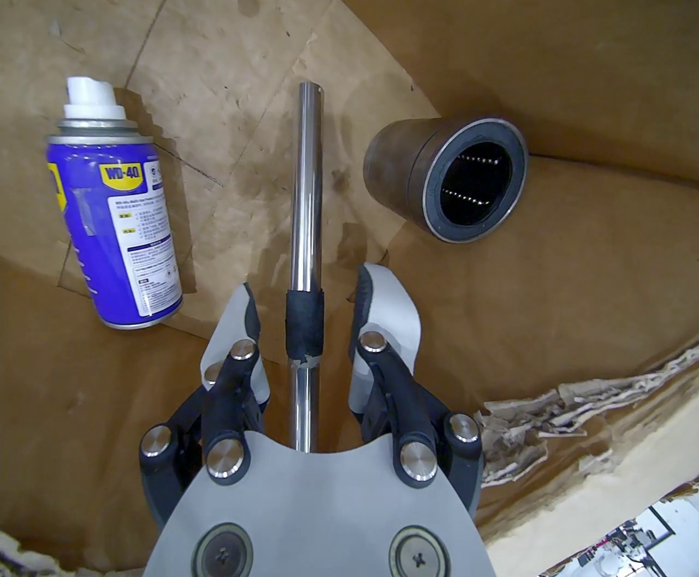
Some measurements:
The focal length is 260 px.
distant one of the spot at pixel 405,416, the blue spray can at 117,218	the blue spray can at 117,218
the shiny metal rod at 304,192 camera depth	4.0 inches
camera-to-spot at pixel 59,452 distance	4.0 inches
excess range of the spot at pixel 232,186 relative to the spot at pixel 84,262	1.3 inches
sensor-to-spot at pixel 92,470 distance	4.1 inches
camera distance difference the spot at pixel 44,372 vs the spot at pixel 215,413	2.0 inches
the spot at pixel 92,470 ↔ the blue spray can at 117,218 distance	4.3 inches
